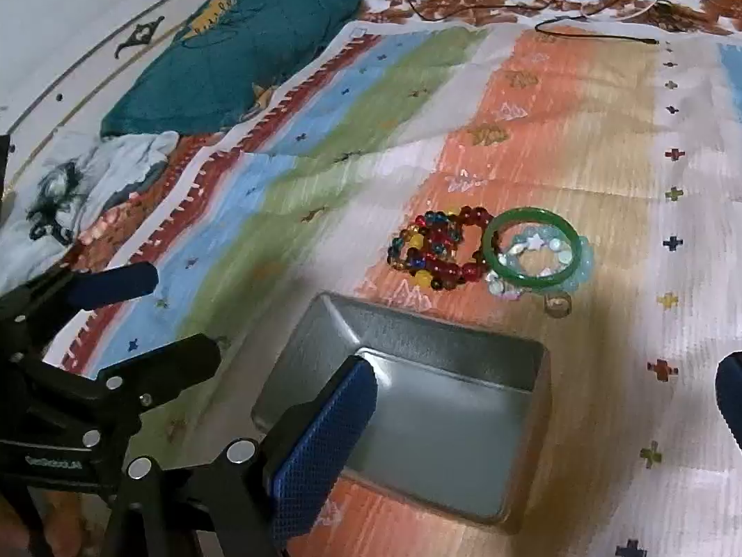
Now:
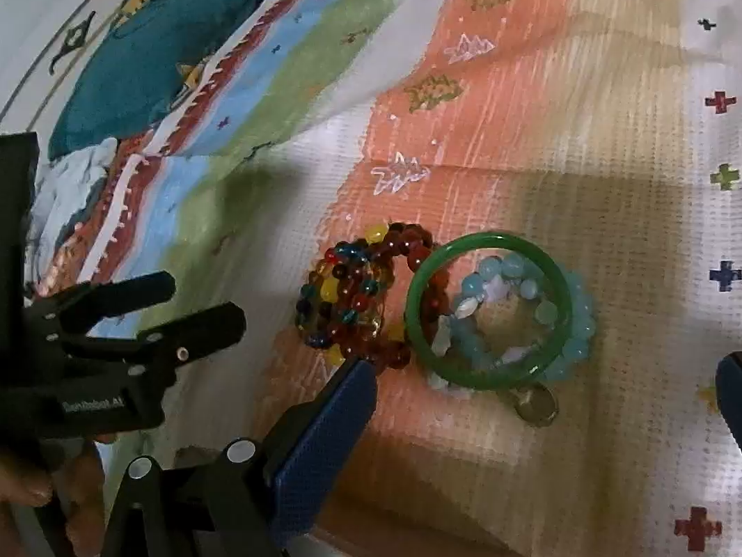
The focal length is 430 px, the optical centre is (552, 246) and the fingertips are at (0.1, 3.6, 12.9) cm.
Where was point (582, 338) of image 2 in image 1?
[586, 270]
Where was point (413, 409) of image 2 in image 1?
[476, 307]
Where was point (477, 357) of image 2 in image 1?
[521, 278]
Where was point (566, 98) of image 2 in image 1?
[577, 147]
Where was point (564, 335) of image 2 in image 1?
[576, 263]
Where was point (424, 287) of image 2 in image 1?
[493, 232]
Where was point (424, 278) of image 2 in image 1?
[490, 233]
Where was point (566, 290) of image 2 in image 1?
[578, 244]
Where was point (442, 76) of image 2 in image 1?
[494, 127]
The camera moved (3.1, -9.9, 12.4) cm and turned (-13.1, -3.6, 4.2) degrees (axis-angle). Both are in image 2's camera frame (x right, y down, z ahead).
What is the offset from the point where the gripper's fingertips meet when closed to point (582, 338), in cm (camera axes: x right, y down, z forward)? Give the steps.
In image 1: (586, 270)
Lens distortion: small
With the camera's turn undone = (586, 270) rotated by (13.1, 3.6, -4.2) degrees = (612, 167)
Parallax in y = 167 - 338 = -171 px
Pixels from centre = 167 - 246 = -79 px
Depth = (focal length * move down - pixels from centre * move ahead) / parallax = (430 * (-9.9) - (-79) * 12.4) / (-171) = (-4257 - (-979.6)) / (-171) = -3277.4 / (-171) = 19.2 cm
Right of the camera = (x - centre x) * depth / focal length = (582 - 552) * 19.2 / 430 = 1.3 cm
Down from the camera = (y - centre y) * depth / focal length = (338 - 246) * 19.2 / 430 = 4.1 cm
From the fingertips = (right, down, depth) - fingertips = (1.3, 4.1, 19.2) - (0.1, 3.6, 12.9) = (1.2, 0.5, 6.3) cm
Would the fingertips close on that exact spot? no
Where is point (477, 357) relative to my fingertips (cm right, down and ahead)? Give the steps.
In image 1: (521, 278)
Lens distortion: small
With the camera's turn undone = (521, 278) rotated by (13.1, 3.6, -4.2) degrees = (547, 180)
Parallax in y = 180 - 357 = -177 px
Pixels from centre = 180 - 246 = -66 px
Depth = (focal length * move down - pixels from centre * move ahead) / parallax = (430 * (-9.9) - (-66) * 12.4) / (-177) = (-4257 - (-818.4)) / (-177) = -3438.6 / (-177) = 19.4 cm
Right of the camera ~ -3.5 cm
Down from the camera ~ 5.2 cm
From the fingertips = (right, down, depth) - fingertips = (-3.5, 5.2, 19.4) - (0.1, 3.6, 12.9) = (-3.6, 1.6, 6.5) cm
Would the fingertips close on that exact spot? no
